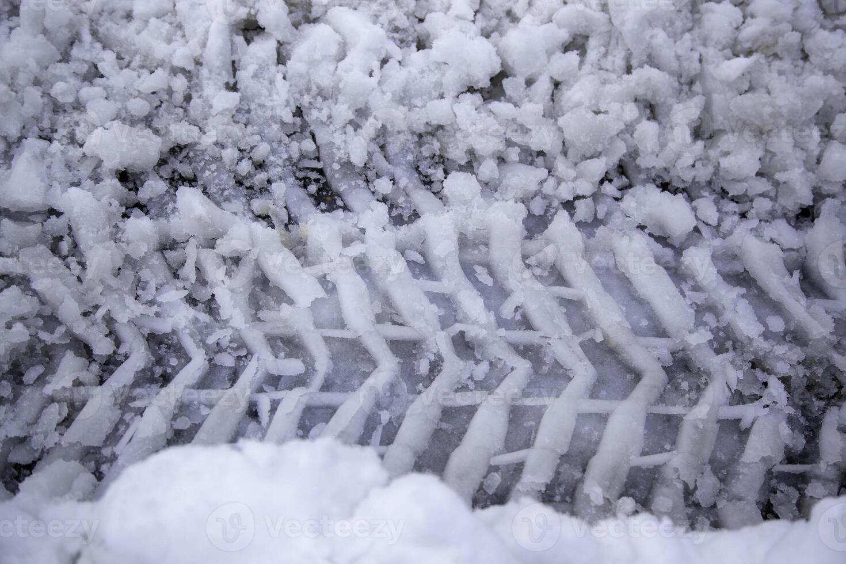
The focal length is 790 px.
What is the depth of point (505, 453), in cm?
42.7
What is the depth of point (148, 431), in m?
0.411
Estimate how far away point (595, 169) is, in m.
0.504
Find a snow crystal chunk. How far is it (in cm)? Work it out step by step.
Pixel: (124, 146)
Edge pixels: (86, 141), (159, 151)
Size in the image = sqrt((159 - 86)^2 + (151 - 141)^2) = 74 px
True size ≈ 4.5 cm
Distance = focal length * true size / size in the image = 790 * 4.5 / 74 = 48.0 cm
